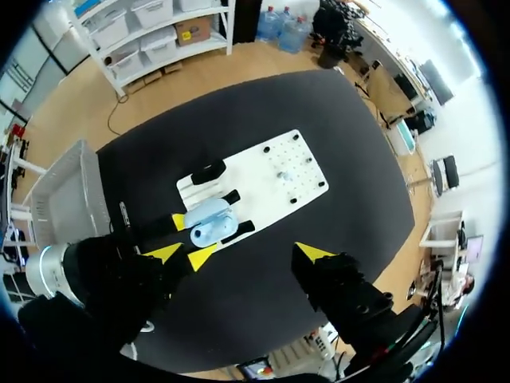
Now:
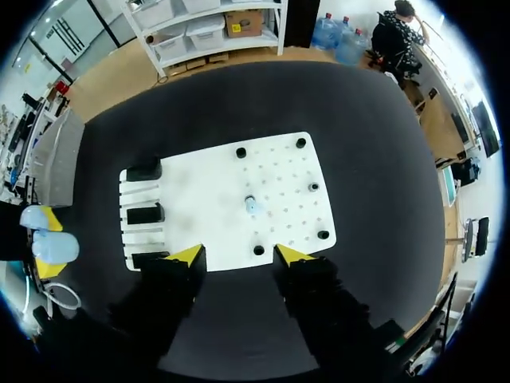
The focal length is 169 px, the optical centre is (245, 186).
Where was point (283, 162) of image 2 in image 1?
[289, 150]
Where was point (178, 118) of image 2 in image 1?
[209, 134]
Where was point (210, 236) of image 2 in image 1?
[266, 202]
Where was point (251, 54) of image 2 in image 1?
[203, 58]
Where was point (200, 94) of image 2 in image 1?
[218, 113]
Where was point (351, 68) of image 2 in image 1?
[310, 74]
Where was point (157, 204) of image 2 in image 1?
[233, 192]
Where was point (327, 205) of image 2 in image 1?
[318, 168]
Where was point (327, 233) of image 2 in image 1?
[323, 182]
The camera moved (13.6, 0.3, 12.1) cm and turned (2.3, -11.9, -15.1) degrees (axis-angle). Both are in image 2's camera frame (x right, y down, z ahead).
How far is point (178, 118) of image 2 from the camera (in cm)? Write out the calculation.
Same point in image 1: (209, 134)
Lens distortion: too large to triangulate
Depth ≈ 24.3 cm
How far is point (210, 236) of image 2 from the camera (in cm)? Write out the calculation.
Same point in image 1: (266, 202)
Lens distortion: small
With the camera's turn undone = (266, 202) rotated by (-2.3, 11.9, 15.1) degrees = (297, 220)
Disparity in x = 297 - 210 = 87 px
Pixels from centre = 297 - 245 = 52 px
Depth = (focal length × move right - pixels from centre × move ahead) / disparity = (169 × 13.6 - 52 × 12.1) / 87 = (2298.4 - 629.2) / 87 = 1669.2 / 87 = 19.2 cm
